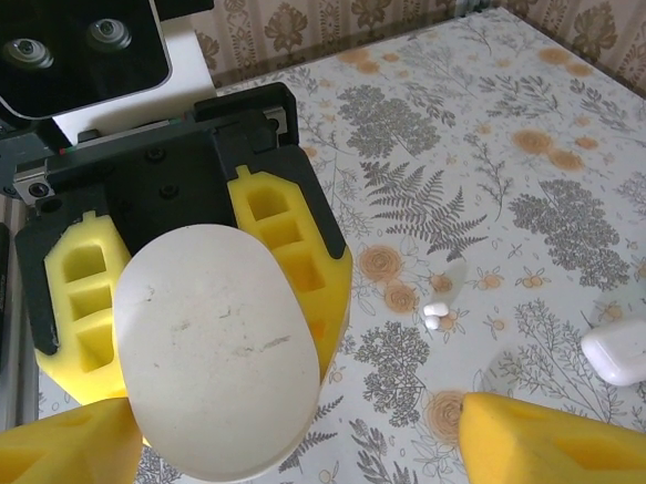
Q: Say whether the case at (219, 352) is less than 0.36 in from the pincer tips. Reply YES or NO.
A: NO.
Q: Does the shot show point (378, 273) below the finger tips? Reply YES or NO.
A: NO.
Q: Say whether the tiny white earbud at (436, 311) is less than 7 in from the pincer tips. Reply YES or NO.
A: NO.
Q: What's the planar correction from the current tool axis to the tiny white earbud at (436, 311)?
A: 4.6 in to the right / 4.9 in down.
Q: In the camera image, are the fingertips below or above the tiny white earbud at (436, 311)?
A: Below.
